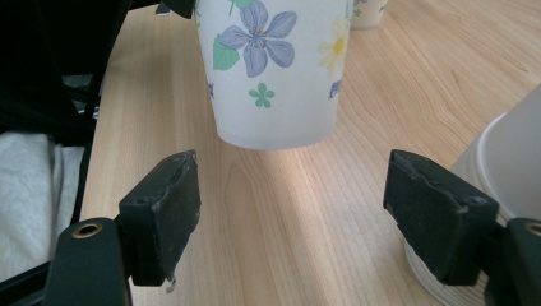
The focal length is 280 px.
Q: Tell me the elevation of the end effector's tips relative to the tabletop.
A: Roughly 9.4 cm
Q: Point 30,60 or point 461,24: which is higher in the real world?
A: Point 30,60
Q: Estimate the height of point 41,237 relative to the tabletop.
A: Roughly 1.7 cm
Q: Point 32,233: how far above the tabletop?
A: Roughly 1.9 cm
